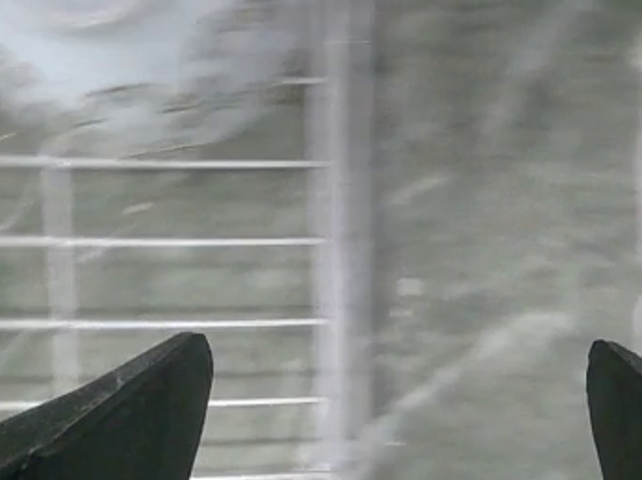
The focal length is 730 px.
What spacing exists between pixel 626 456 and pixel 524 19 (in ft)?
0.75

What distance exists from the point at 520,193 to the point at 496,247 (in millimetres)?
24

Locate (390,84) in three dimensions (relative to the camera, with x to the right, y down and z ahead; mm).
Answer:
(28, -61, 286)

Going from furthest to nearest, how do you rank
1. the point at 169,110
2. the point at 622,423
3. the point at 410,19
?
the point at 410,19 > the point at 169,110 > the point at 622,423

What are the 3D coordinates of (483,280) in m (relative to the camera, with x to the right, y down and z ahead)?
(0.066, 0.017, 0.290)

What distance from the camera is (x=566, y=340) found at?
29.2 cm

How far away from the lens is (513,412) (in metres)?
0.29

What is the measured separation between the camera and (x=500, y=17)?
0.28 meters

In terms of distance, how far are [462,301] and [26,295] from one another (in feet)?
0.55

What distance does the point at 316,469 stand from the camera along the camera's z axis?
29.4cm

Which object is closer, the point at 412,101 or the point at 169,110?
the point at 169,110

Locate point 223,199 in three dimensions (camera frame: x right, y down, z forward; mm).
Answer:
(-37, -16, 287)

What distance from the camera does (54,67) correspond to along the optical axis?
0.645 ft

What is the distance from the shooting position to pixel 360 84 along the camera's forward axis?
0.937ft

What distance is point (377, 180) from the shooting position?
0.944 feet

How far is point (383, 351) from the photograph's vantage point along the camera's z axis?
0.957 feet

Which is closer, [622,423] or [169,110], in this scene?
[622,423]

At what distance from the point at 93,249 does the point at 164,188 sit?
0.04m

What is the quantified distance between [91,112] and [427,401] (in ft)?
0.56

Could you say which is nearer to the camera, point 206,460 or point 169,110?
point 169,110

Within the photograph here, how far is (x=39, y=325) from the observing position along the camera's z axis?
0.29 meters

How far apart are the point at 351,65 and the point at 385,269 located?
0.08 m

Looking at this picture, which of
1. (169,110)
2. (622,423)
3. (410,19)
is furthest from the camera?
(410,19)
